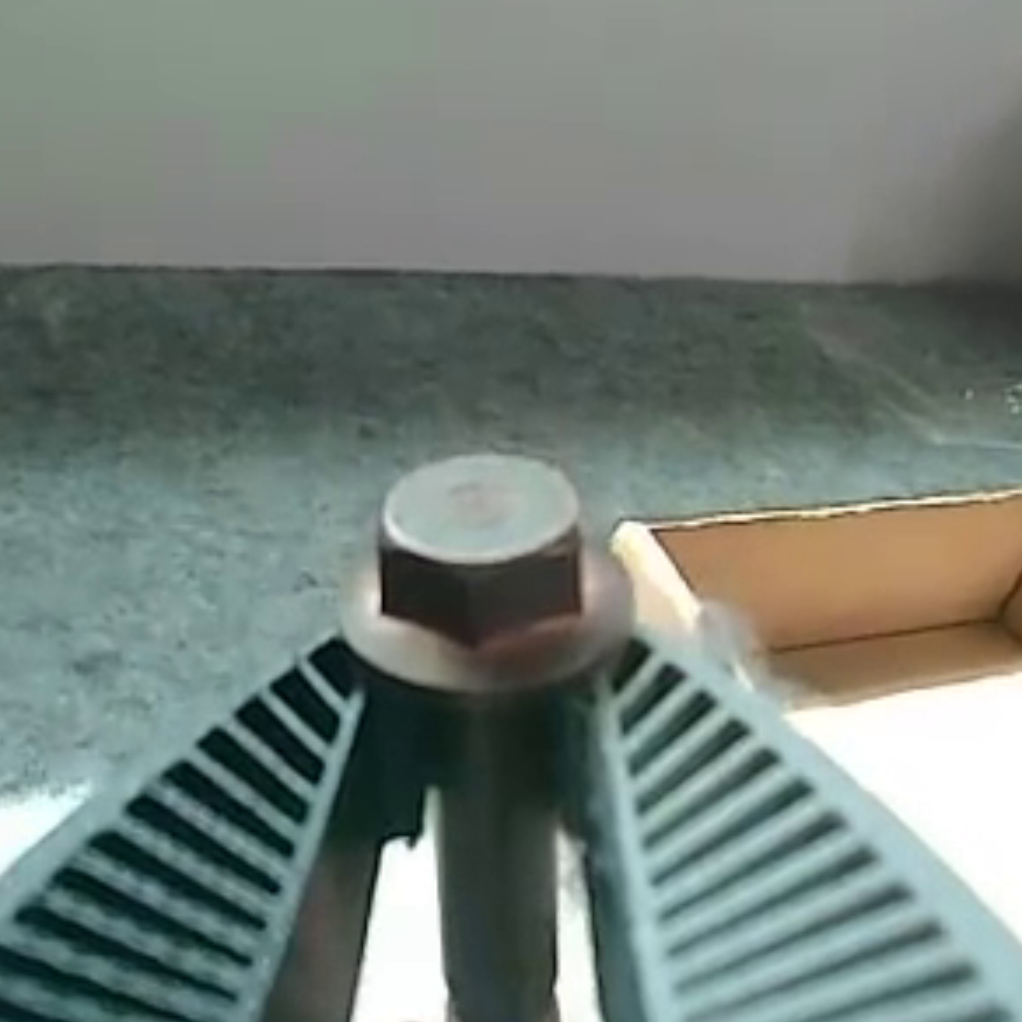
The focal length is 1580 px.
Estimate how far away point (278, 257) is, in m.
0.513
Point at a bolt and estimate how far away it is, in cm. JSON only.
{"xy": [484, 558], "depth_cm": 11.5}
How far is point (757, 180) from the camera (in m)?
0.570
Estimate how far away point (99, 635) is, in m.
0.356
